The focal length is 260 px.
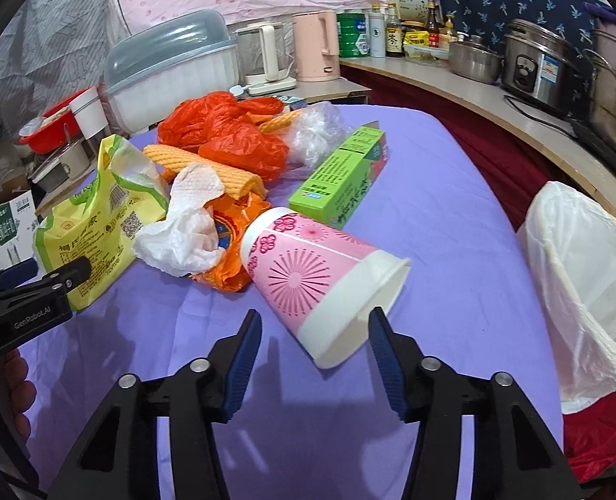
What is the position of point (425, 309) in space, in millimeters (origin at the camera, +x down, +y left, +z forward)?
(40, -78, 157)

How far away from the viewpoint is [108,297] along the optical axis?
17.8cm

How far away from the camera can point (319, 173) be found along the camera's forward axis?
0.199m

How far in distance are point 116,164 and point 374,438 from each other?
283 millimetres

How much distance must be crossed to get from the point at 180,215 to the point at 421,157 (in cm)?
27.1

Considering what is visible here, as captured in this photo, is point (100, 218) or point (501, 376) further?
point (100, 218)

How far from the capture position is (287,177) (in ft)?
0.825

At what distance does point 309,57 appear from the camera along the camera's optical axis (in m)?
0.626

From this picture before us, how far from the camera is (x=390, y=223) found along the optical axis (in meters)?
0.211

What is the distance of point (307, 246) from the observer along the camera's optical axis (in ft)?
0.431

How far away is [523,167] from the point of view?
1.093ft

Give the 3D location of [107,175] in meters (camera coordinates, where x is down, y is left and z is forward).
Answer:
(-0.067, 0.181, 0.173)

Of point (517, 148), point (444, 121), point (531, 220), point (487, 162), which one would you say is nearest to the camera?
point (531, 220)

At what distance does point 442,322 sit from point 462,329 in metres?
0.016

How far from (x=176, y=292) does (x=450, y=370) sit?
0.184 meters

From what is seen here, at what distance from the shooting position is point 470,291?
0.529ft

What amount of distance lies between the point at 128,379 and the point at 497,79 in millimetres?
1006

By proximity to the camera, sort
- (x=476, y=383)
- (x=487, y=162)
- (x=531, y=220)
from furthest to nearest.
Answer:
(x=487, y=162), (x=531, y=220), (x=476, y=383)

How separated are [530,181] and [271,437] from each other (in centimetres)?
53.4

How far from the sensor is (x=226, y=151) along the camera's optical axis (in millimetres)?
200

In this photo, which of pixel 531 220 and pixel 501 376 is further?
pixel 531 220

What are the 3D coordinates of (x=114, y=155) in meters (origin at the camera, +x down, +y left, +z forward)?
(-0.086, 0.175, 0.173)

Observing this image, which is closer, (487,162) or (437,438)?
(437,438)
